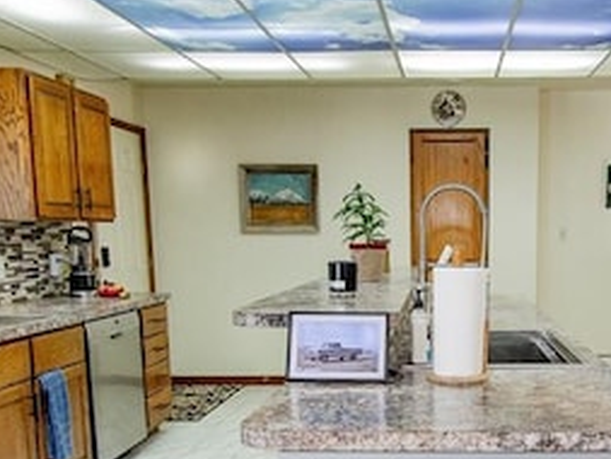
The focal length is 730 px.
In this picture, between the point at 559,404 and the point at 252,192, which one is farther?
the point at 252,192

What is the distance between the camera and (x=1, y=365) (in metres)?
3.21

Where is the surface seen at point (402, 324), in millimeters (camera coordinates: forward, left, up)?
(2004, -273, -266)

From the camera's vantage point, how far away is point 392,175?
20.1 ft

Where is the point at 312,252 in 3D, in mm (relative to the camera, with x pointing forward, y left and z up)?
(6187, -89, -208)

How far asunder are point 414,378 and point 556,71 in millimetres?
4162

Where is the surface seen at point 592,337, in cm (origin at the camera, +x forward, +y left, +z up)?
(606, -253, -93)

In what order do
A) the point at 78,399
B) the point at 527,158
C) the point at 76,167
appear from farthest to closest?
1. the point at 527,158
2. the point at 76,167
3. the point at 78,399

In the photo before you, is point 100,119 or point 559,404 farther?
point 100,119

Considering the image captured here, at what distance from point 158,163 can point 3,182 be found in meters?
2.24

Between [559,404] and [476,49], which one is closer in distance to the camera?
[559,404]

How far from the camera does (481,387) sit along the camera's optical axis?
168 cm

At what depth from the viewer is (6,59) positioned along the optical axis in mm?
4863

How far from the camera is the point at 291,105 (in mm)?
6265

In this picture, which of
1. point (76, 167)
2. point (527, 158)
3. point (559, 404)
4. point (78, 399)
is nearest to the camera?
point (559, 404)

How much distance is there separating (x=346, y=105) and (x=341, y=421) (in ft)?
16.2

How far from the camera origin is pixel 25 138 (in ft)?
14.0

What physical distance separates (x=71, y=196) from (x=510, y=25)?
2.68m

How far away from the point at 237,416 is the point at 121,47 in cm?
248

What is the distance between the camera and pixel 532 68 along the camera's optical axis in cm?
533

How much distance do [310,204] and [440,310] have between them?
14.8 feet

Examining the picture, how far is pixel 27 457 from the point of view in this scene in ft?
11.0

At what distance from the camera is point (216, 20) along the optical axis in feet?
13.9
